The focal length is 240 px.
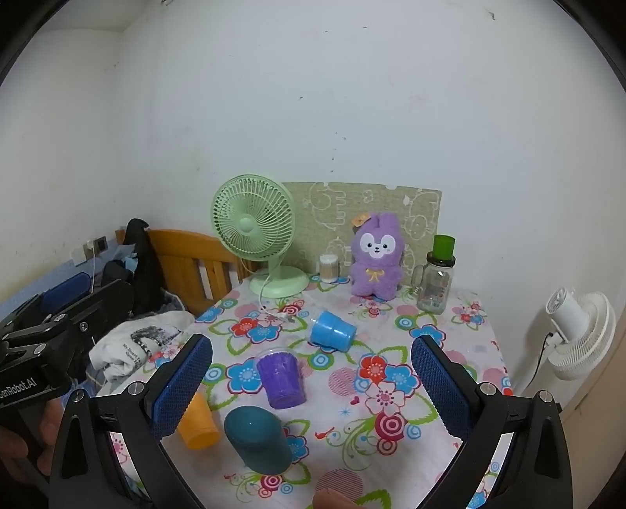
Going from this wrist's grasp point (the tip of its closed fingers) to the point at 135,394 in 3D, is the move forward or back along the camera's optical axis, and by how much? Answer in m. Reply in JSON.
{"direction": "back", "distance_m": 0.071}

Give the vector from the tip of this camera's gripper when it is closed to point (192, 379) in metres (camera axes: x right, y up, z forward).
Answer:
(-0.051, -0.010, -0.044)

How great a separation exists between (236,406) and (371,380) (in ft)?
0.75

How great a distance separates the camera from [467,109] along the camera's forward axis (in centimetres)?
42.6

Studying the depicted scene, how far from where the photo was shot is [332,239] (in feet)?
2.32

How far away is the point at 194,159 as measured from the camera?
74.1 cm

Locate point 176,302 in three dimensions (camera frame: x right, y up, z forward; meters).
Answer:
(-0.624, -0.157, 0.986)

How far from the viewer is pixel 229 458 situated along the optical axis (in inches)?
9.37

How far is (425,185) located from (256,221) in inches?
17.28

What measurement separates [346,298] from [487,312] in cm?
47.8

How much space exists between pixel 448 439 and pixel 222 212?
2.082 feet

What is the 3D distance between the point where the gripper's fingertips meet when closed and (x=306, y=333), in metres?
0.38

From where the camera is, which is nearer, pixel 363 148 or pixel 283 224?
pixel 283 224

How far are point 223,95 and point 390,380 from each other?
2.987 feet

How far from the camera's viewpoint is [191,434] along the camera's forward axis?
227mm

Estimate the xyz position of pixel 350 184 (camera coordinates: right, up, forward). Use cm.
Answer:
(10.8, 22.9, 62.7)

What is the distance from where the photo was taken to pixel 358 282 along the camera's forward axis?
0.62 meters

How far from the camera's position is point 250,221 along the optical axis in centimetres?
51.6

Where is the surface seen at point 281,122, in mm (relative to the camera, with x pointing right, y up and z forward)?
(-85, 423, 606)

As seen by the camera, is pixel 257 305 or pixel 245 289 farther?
pixel 245 289

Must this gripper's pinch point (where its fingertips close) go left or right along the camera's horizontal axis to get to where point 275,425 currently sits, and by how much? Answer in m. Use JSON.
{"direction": "left", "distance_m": 0.037}

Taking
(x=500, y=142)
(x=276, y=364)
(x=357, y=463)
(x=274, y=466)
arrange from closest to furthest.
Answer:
(x=274, y=466), (x=357, y=463), (x=276, y=364), (x=500, y=142)

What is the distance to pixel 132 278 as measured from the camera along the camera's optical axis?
0.80 metres

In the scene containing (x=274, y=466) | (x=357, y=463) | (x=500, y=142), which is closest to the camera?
(x=274, y=466)

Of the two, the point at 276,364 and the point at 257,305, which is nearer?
the point at 276,364

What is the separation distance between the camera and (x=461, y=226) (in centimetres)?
56.2

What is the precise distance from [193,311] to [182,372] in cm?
107.3
